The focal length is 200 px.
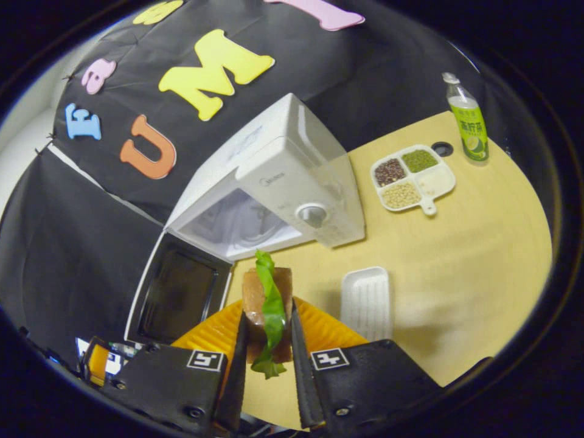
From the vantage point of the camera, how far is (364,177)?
0.46 m

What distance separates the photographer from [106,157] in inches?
21.70

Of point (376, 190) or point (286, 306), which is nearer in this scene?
point (286, 306)

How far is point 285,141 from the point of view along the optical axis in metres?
0.21

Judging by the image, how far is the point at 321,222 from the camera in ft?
0.96

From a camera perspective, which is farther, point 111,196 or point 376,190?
point 111,196

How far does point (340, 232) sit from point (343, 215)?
46 millimetres

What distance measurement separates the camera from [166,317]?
34.9 centimetres

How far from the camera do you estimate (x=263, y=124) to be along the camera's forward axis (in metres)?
0.31

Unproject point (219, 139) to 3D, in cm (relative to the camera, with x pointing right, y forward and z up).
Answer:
(-24.6, 60.8, 32.8)

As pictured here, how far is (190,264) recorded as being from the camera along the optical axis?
0.46 meters

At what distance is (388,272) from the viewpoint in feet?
0.94

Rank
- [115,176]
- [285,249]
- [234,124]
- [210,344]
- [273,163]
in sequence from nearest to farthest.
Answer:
[210,344], [273,163], [285,249], [234,124], [115,176]

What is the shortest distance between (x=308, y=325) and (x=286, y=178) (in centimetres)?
18.9

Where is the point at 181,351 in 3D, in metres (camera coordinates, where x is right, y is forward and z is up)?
(-0.045, 0.055, -0.066)

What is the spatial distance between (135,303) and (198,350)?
42.5 centimetres

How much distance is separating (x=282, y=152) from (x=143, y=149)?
76.6 cm

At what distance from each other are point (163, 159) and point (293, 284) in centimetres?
74.2

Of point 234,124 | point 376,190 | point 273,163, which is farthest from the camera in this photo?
point 234,124

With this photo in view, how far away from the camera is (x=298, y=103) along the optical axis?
1.165ft

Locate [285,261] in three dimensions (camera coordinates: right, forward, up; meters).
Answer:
(-0.015, 0.455, -0.114)

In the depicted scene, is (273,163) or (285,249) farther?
(285,249)

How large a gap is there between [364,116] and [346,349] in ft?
2.14
